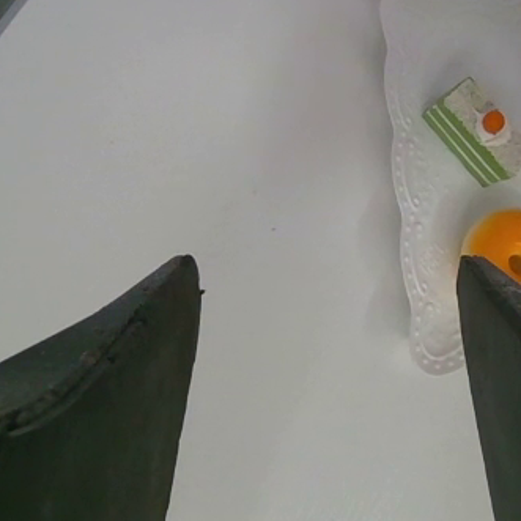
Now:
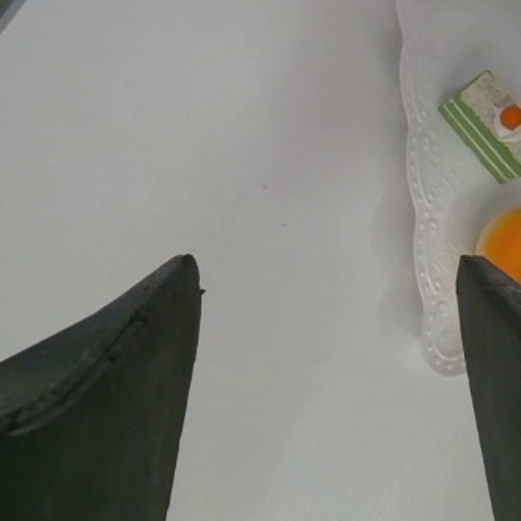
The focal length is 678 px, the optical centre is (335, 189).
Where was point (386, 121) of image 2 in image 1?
[372, 128]
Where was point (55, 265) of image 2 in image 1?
[48, 271]
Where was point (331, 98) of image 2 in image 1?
[318, 105]
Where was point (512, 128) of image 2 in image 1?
[494, 132]
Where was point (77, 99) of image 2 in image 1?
[69, 108]
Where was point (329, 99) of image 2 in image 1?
[316, 107]
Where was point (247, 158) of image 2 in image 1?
[237, 164]
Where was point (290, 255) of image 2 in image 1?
[279, 259]
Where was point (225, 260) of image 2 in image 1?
[219, 263]
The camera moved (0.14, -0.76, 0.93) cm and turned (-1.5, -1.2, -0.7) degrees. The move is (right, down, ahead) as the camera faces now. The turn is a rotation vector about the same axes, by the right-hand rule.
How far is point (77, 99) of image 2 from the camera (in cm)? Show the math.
Same point in image 1: (69, 108)
Lens distortion: small
Corrected for the turn = (69, 108) rotated by (1.5, 1.2, 0.7) degrees = (85, 88)
Parallax in y = 88 - 99 = -11 px
Pixels from centre = 88 - 189 = -101 px
Depth = (focal length × move down - pixels from centre × move ahead) / parallax = (678 × (-0.76) - (-101) × 0.93) / (-11) = (-515.28 - (-93.93)) / (-11) = -421.35 / (-11) = 38.3 cm
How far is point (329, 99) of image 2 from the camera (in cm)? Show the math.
Same point in image 1: (316, 107)
Lens distortion: small
Corrected for the turn = (316, 107) rotated by (1.5, 1.2, 0.7) degrees = (331, 89)
Parallax in y = 89 - 99 = -10 px
Pixels from centre = 89 - 189 = -100 px
Depth = (focal length × move down - pixels from centre × move ahead) / parallax = (678 × (-0.76) - (-100) × 0.93) / (-10) = (-515.28 - (-93)) / (-10) = -422.28 / (-10) = 42.2 cm
